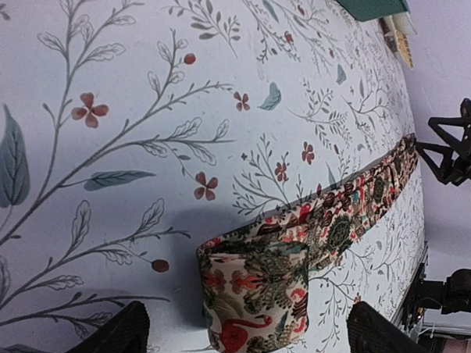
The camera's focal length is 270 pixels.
How far must the jaws travel forward to reach the level of the printed fabric @ 255,269?
Answer:
Approximately 1.1cm.
Figure out if the end effector must move up or down in its own image frame to point at the printed fabric @ 255,269.
Answer:
Up.
To get my fingers lined up with the printed fabric @ 255,269, which way and how far do I move sideways?
Answer:
Right: 0.3cm.
